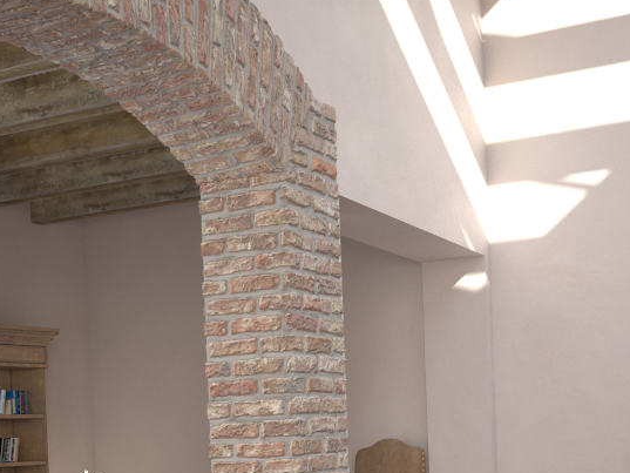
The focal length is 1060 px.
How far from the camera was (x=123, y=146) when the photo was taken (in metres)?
5.44

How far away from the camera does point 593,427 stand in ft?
18.6

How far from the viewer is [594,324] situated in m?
5.77

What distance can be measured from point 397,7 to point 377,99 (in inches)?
22.0

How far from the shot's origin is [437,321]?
20.1ft

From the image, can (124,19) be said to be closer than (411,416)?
Yes

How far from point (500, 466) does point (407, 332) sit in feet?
3.19

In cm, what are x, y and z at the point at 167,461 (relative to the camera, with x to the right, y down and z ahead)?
(-99, 148, 698)

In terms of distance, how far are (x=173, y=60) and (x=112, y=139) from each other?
193 centimetres

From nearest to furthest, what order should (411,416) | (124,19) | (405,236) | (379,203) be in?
(124,19), (379,203), (405,236), (411,416)

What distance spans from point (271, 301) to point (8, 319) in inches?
128

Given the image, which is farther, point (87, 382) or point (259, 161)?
point (87, 382)

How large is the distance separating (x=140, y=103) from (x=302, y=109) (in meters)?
0.66

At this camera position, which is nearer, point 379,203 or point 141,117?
point 141,117

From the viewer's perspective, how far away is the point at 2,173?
231 inches

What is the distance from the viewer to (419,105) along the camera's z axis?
539 centimetres

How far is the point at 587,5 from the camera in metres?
6.09

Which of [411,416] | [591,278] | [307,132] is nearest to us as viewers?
[307,132]

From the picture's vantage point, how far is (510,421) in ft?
19.4

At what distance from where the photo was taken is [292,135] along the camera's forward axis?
417 centimetres

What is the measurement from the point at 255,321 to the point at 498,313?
92.4 inches

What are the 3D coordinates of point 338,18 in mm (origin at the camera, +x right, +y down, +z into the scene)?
(102, -876, 4684)

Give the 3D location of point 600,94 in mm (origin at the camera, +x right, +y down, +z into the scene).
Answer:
(1544, -750, 5969)
